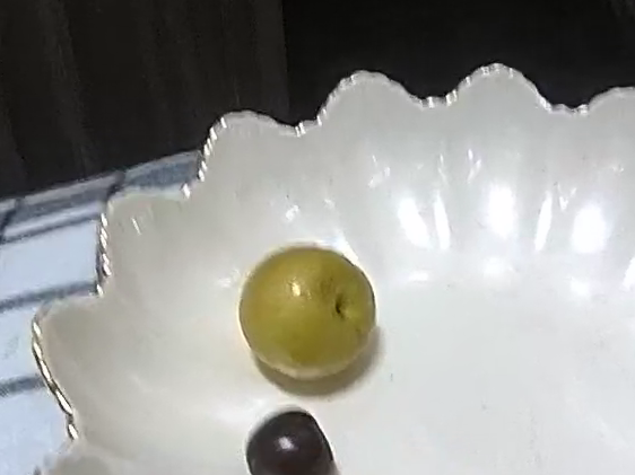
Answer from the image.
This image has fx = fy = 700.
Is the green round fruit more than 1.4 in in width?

Yes

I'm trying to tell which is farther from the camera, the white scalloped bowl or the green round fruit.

white scalloped bowl

